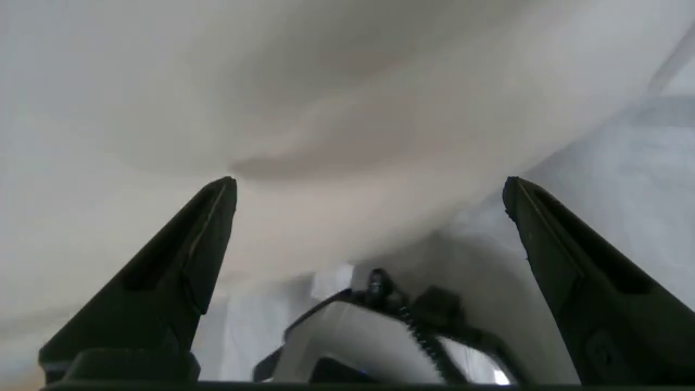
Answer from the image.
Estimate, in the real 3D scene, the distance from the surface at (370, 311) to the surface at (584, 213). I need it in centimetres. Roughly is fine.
My estimate is 38 cm.
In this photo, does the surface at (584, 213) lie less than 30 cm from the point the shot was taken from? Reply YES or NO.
NO.
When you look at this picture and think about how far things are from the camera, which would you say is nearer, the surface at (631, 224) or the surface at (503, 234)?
Should be the surface at (631, 224).
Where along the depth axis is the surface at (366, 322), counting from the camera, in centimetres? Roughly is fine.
It's 51 cm away.
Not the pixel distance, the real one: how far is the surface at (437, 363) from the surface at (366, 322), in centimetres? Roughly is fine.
Straight line: 11 cm.
